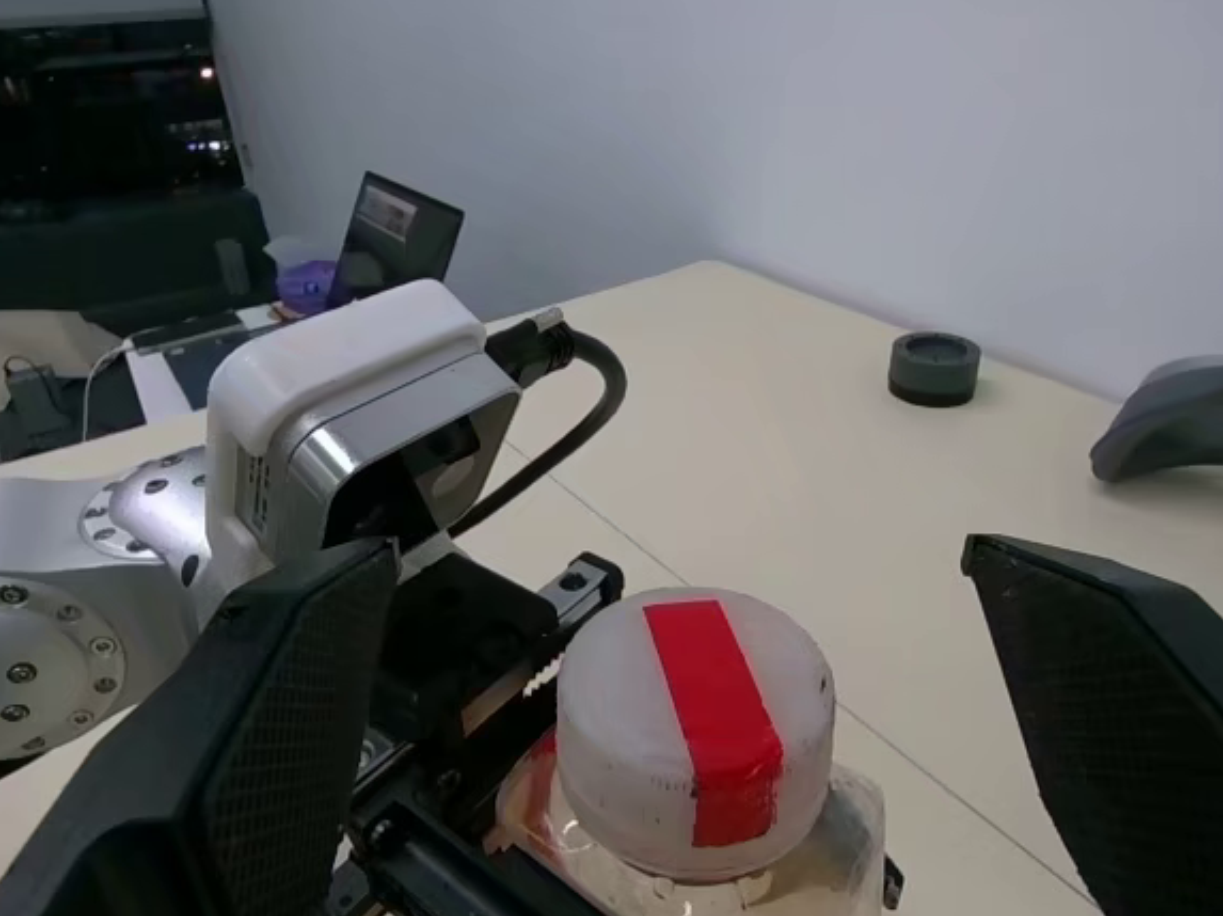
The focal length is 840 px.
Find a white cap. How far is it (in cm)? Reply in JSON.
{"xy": [696, 707], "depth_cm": 11.6}
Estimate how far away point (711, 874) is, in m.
0.12
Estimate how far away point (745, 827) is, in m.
0.11
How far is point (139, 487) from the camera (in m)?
0.22
